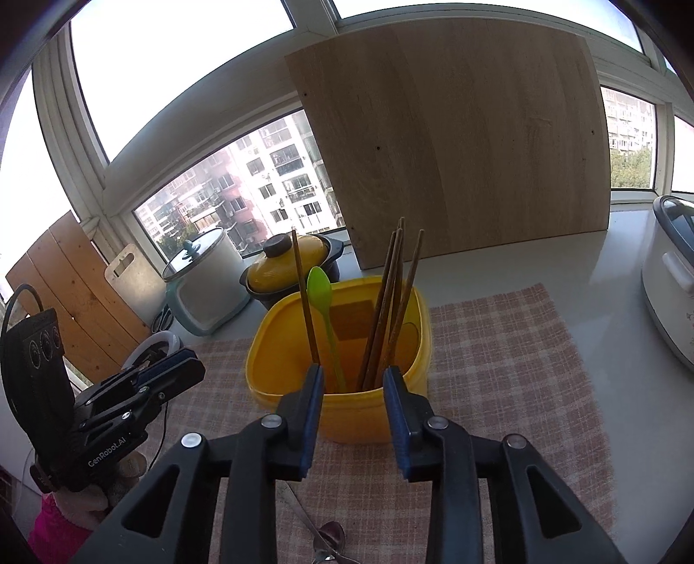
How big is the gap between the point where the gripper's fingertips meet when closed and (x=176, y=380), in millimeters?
121

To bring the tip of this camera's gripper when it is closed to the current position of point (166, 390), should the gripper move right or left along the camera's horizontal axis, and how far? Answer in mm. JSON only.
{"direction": "left", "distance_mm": 123}

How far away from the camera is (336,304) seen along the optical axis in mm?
254

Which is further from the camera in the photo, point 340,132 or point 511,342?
point 340,132

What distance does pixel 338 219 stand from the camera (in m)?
0.58

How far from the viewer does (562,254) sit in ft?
1.17

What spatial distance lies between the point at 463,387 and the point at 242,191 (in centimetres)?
58.6

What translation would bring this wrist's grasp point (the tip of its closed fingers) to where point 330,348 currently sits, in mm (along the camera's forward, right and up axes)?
(140, -21, -11)

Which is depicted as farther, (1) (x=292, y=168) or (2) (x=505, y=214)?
(1) (x=292, y=168)

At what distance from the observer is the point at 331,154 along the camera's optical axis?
1.244ft

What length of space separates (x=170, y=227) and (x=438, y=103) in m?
0.72

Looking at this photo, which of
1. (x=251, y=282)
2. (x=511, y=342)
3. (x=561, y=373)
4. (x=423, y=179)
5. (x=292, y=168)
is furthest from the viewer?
(x=292, y=168)

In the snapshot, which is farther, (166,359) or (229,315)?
(229,315)

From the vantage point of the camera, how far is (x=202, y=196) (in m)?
0.55

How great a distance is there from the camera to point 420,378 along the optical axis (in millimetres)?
163

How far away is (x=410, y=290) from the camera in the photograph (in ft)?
0.69

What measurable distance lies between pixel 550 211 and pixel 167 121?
30.31 inches

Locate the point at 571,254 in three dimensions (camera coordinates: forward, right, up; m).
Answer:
(0.347, 0.393, 0.083)

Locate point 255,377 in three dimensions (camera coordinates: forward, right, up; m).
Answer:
(0.202, -0.077, -0.062)

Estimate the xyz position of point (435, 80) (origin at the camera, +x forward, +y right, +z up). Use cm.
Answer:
(27.7, 12.7, 32.7)

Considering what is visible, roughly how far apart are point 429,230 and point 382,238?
8.3cm

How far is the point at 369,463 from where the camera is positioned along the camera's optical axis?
0.24 metres

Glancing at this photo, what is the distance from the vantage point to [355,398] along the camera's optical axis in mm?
155

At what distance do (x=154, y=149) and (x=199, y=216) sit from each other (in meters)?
0.23

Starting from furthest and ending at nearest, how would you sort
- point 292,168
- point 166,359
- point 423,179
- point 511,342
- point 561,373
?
1. point 292,168
2. point 423,179
3. point 511,342
4. point 561,373
5. point 166,359

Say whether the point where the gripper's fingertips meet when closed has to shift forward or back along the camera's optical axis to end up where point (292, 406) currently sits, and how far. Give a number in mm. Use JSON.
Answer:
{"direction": "back", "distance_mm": 39}

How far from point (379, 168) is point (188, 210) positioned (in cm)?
51.1
